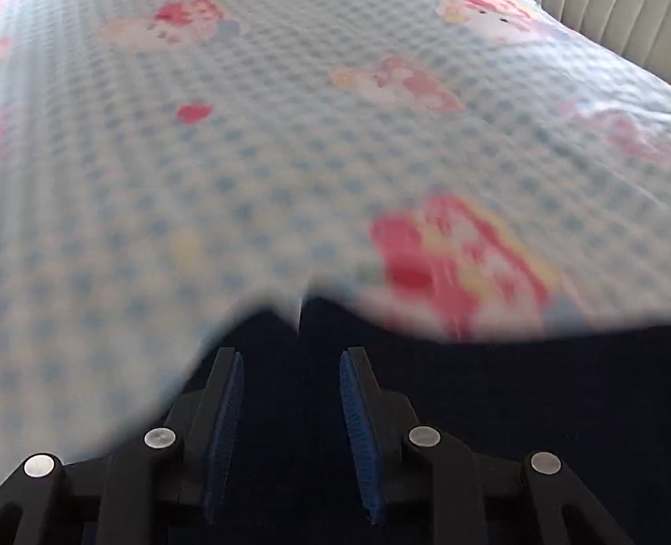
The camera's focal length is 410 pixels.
Estimate depth: the dark navy garment seen at (x=496, y=411).
0.186 m

Looking at this photo, what's the depth of point (x=426, y=449)?
0.076 m

Distance, point (x=135, y=143) to the dark navy garment seen at (x=496, y=411)?
0.316 m

Estimate depth: point (x=24, y=0).
0.505 m

